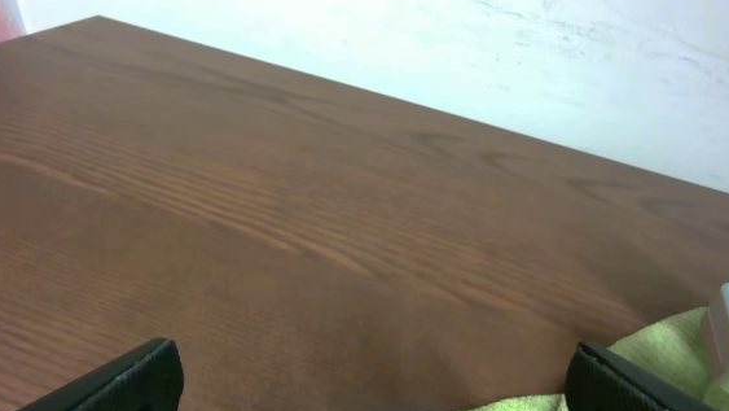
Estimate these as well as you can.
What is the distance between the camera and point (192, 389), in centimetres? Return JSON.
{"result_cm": 23.4}
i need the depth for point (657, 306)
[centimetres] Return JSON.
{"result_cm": 35.9}
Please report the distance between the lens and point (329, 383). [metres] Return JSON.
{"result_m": 0.252}
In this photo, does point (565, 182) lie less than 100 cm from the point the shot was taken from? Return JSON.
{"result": true}
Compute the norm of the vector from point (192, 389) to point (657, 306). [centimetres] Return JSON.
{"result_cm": 37.5}
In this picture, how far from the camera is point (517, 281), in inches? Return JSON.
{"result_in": 13.9}
